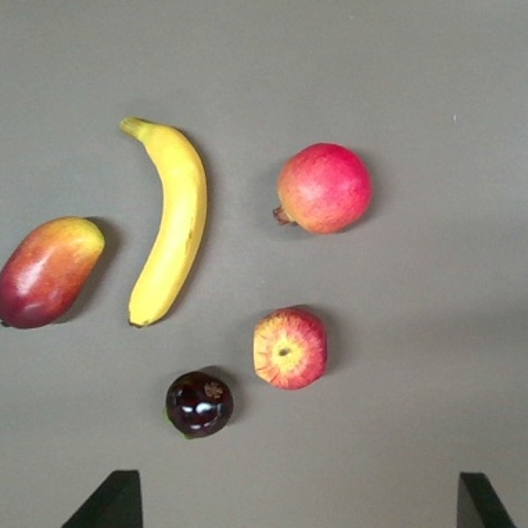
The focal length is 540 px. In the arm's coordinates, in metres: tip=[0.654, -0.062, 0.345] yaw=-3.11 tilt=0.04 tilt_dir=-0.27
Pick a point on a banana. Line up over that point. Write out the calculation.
Banana: at (172, 153)
Spot straight below the gripper: (336, 334)
Error right in the picture ≈ -0.139 m
Error up in the picture ≈ 0.166 m
Picture right, in the arm's axes = (cos(yaw), sin(yaw)) = (cos(-3.11), sin(-3.11)) = (-1.000, -0.032)
Picture up, in the arm's axes = (-sin(yaw), cos(yaw)) = (0.032, -1.000)
Move = error right × picture right + error up × picture up = -0.139 × (-1.000, -0.032) + 0.166 × (0.032, -1.000) = (0.144, -0.162) m
Target = tip + move = (0.654, -0.062) + (0.144, -0.162) = (0.798, -0.224) m
Length of the move = √(0.144² + (-0.162)²) = 0.217 m
Lined up before moving (within 0.02 m)? 0.217 ≥ 0.02, so no
